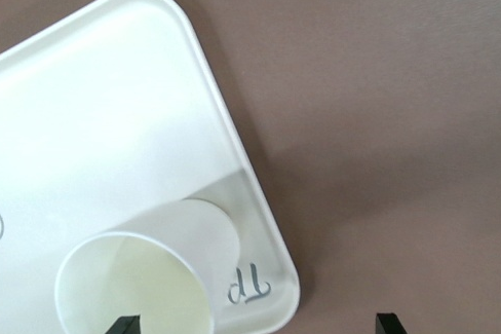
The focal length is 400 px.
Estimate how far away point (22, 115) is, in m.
0.251
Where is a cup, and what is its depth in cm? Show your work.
Pixel: (181, 236)
Edges: (65, 256), (221, 309)
Size in pixels = √((221 − 65)² + (309 − 256)²) = 165 px
True size ≈ 7.4 cm
Distance = focal length × true size ÷ size in pixels = 400 × 7.4 ÷ 165 = 17.9 cm
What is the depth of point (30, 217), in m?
0.269
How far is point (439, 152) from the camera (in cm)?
21.9
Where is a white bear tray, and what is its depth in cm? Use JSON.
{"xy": [95, 123], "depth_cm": 24.4}
